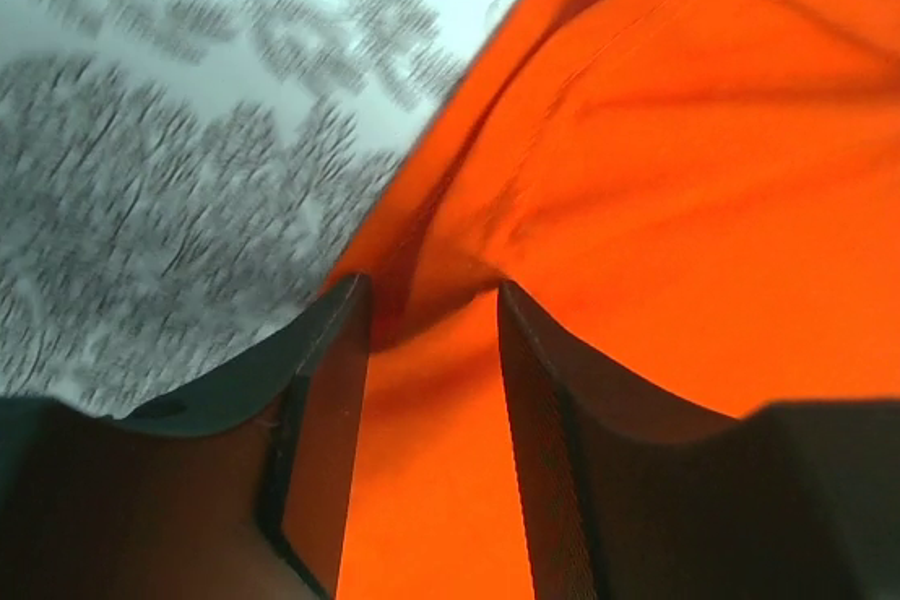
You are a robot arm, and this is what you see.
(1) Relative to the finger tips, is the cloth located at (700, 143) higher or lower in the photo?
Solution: Higher.
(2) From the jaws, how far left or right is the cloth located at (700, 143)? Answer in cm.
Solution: Right by 6.7 cm.
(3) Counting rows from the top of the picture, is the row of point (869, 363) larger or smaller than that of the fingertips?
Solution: Larger.
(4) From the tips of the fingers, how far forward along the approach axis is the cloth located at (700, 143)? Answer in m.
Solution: 0.033 m.
